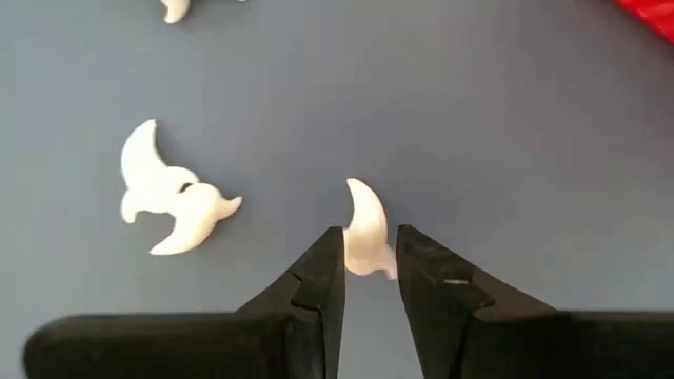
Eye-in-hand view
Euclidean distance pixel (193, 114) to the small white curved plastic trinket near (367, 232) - 7.4 cm
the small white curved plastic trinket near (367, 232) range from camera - 12.2 cm
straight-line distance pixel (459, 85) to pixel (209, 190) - 9.1 cm
